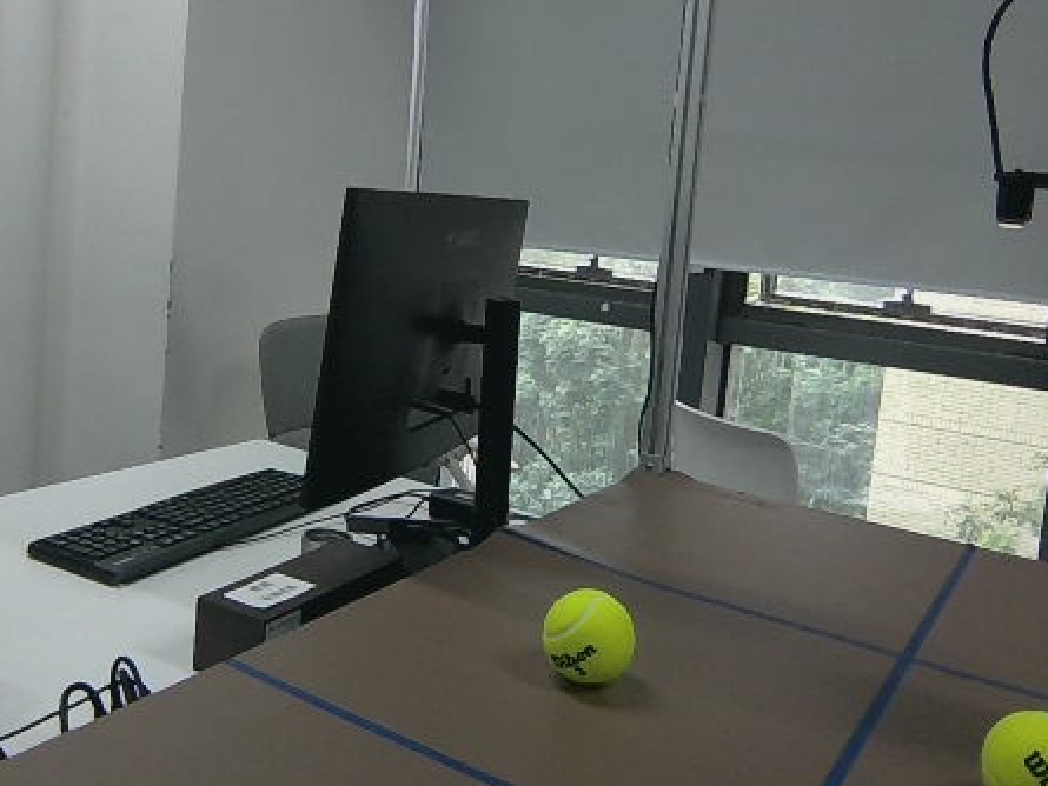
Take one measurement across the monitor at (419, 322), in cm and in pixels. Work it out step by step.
Real span ≈ 30.3 cm
Edges: (407, 474), (431, 193)
Span in the image = √((431 − 407)² + (474 − 193)²) = 282 px
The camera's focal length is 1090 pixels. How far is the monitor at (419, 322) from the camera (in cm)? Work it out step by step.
Distance from the camera = focal length × real span ÷ span in the image = 1090 × 30.3 ÷ 282 = 117.1 cm
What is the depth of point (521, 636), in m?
0.960
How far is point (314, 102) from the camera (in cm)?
265.1
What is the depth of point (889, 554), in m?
1.274
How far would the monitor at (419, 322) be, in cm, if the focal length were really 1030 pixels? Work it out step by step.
Distance from the camera = focal length × real span ÷ span in the image = 1030 × 30.3 ÷ 282 = 110.7 cm
